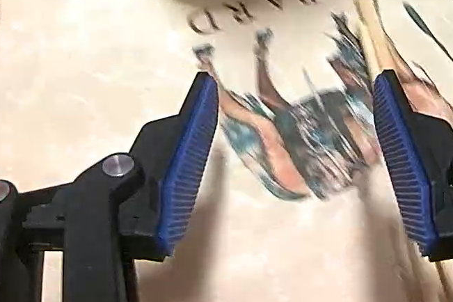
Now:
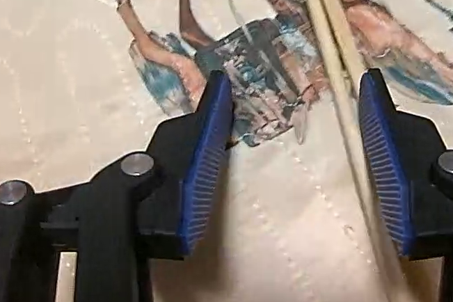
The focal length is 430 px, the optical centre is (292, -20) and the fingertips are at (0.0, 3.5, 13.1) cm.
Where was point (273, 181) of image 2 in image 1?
[340, 229]
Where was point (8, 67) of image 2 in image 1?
[93, 110]
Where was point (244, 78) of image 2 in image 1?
[315, 140]
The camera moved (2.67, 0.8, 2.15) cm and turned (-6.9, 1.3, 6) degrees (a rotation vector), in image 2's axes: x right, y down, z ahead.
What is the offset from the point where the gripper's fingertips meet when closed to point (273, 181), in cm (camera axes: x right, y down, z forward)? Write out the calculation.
Match in image 1: (340, 229)
Lens distortion: too large to triangulate
Estimated depth ≈ 11.7 cm
Right of the camera ≈ -0.5 cm
Down from the camera ≈ 5.9 cm
From the fingertips = (right, down, depth) - fingertips = (-0.5, 5.9, 11.7) - (0.0, 3.5, 13.1) = (-0.5, 2.4, -1.4) cm
Would the fingertips close on that exact spot? no
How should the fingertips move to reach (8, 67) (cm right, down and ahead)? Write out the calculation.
Match in image 1: (93, 110)
Lens distortion: too large to triangulate
Estimated depth ≈ 13.0 cm
Right of the camera ≈ -10.4 cm
Down from the camera ≈ 3.2 cm
From the fingertips = (right, down, depth) - fingertips = (-10.4, 3.2, 13.0) - (0.0, 3.5, 13.1) = (-10.4, -0.3, -0.1) cm
Would the fingertips close on that exact spot? no
